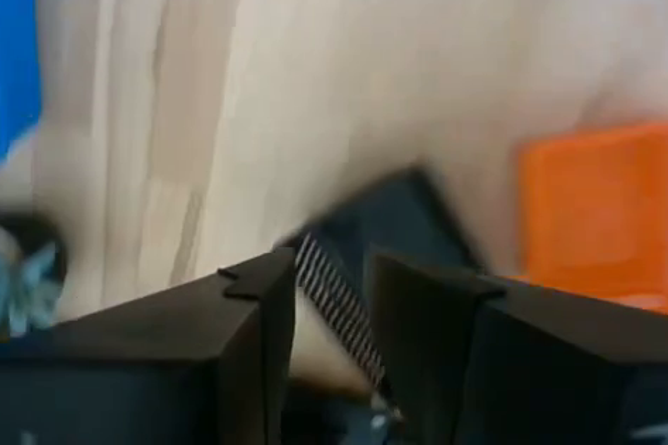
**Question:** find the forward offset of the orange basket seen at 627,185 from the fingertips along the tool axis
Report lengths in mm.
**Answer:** 189 mm or so.

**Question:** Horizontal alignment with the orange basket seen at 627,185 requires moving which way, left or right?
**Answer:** Hmm, right.

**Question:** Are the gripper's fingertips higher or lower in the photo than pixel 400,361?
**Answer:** In the photo, the gripper's fingertips appear higher than pixel 400,361.

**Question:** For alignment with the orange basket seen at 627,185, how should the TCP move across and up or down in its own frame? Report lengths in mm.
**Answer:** Move the gripper 216 mm right and 41 mm down.

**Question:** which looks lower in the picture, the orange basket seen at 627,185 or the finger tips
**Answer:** In the picture, the finger tips appear lower than the orange basket seen at 627,185.

